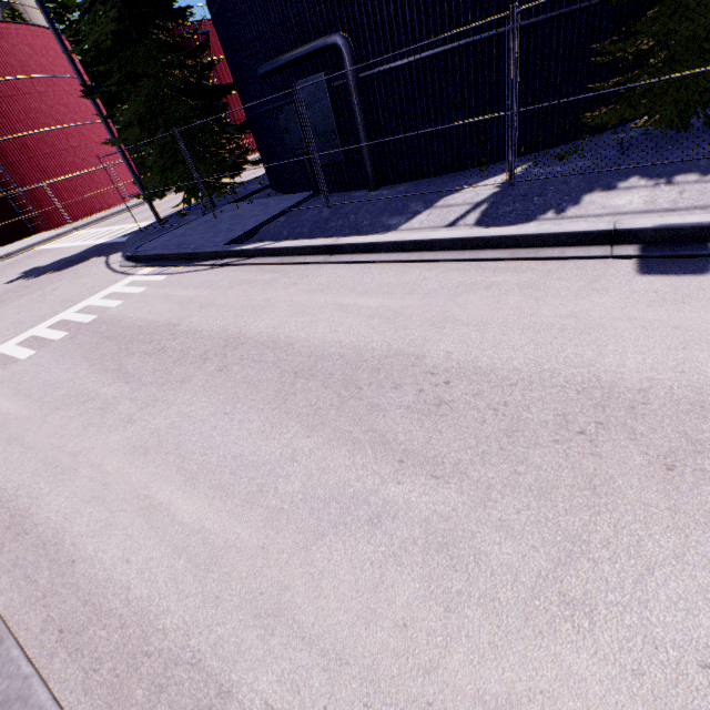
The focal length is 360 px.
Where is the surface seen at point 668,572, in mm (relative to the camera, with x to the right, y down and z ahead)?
(1855, 1290, 2102)

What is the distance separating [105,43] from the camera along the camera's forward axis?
38.0 feet

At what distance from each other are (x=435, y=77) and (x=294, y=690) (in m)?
12.2

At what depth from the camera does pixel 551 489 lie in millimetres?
2652

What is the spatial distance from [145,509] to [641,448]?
172 inches

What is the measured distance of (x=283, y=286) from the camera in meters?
7.14

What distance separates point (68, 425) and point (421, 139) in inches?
430

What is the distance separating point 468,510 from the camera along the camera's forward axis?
268cm

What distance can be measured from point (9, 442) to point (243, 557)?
4.56 m

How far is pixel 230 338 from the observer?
5883 mm

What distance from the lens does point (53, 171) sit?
27.0m

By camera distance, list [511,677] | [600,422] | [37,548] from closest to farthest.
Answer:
[511,677]
[600,422]
[37,548]

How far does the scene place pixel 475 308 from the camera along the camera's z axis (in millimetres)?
4828

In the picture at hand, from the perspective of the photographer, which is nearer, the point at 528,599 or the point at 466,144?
the point at 528,599

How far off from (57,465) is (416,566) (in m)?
4.46

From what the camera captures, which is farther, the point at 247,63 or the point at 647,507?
the point at 247,63

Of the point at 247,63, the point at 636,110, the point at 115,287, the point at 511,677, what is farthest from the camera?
the point at 247,63

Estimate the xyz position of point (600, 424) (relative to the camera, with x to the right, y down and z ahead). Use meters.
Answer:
(2.07, 0.58, 2.99)

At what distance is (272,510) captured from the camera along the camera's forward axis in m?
3.09

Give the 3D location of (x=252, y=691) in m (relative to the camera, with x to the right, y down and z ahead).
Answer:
(-0.62, 2.02, 2.13)

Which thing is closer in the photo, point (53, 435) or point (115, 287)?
point (53, 435)

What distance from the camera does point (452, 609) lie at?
221cm

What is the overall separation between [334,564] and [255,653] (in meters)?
0.70
